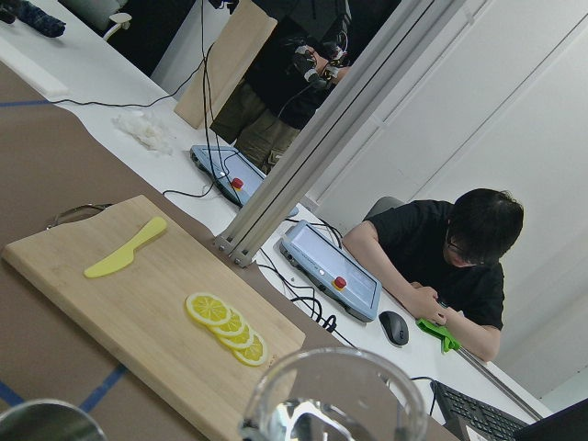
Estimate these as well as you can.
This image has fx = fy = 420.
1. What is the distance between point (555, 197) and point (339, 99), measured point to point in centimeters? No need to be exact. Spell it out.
Two hundred twenty-four centimetres.
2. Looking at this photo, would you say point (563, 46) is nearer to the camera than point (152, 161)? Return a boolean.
False
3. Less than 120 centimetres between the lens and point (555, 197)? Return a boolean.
False
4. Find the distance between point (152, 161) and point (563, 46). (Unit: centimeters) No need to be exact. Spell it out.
Two hundred sixteen centimetres.
